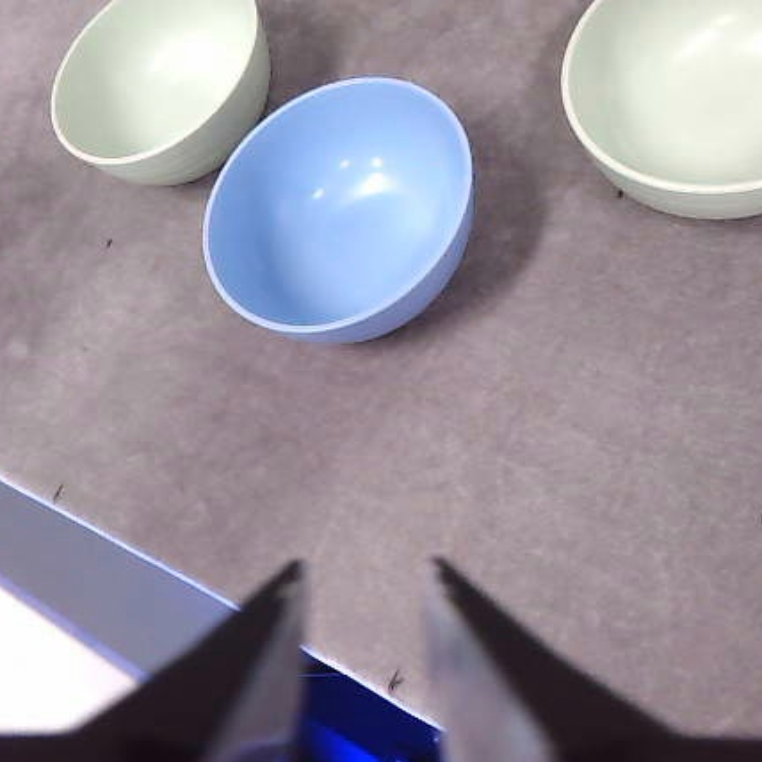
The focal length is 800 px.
the blue bowl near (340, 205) L/R of the fingertips: Left.
Camera frame vertical offset sign from the gripper axis for the blue bowl: Up.
fingers to the blue bowl forward along the gripper's pointing direction: 329 mm.
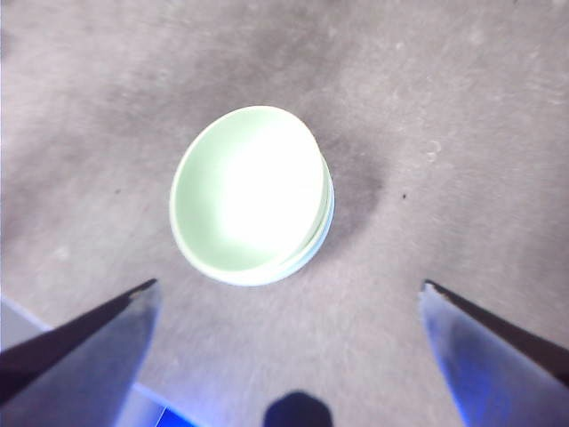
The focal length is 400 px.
the green bowl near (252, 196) L/R of the fingertips: Left.
fingers to the green bowl forward along the gripper's pointing direction: 232 mm.
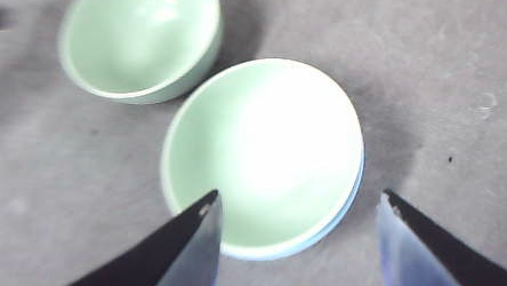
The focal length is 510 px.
the green bowl near (141, 30) L/R of the fingertips: Left.
fingers to the green bowl near (141, 30) forward along the gripper's pointing direction: 350 mm.
